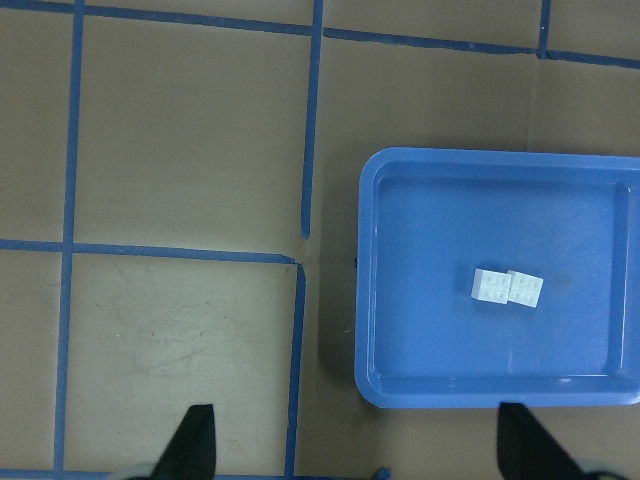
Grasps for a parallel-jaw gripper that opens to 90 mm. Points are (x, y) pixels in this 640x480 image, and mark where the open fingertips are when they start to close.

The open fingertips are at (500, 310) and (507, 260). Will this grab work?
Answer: Yes

